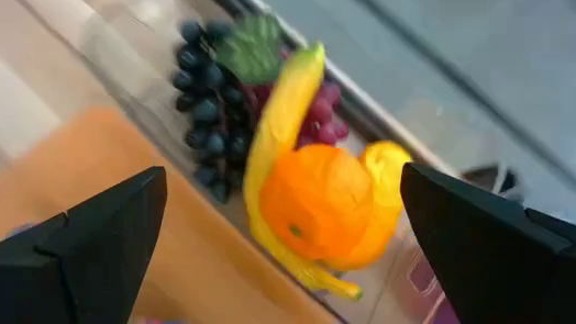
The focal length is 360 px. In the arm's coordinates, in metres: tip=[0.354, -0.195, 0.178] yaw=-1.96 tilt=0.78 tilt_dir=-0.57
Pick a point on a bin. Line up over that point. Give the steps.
Bin: at (146, 71)
Where the gripper would land: (230, 239)
Error right in the picture ≈ -0.079 m
Error up in the picture ≈ 0.140 m
Picture right, in the arm's axes = (cos(yaw), sin(yaw)) = (cos(-1.96), sin(-1.96)) = (-0.379, -0.925)
Picture up, in the arm's axes = (-sin(yaw), cos(yaw)) = (0.925, -0.379)
Move = error right × picture right + error up × picture up = -0.079 × (-0.379, -0.925) + 0.140 × (0.925, -0.379) = (0.159, 0.020) m
New position = tip + move = (0.354, -0.195) + (0.159, 0.020) = (0.513, -0.175) m
Distance to move = √(0.159² + 0.020²) = 0.160 m
Lined up before moving (within 0.02 m)? 0.160 ≥ 0.02, so no
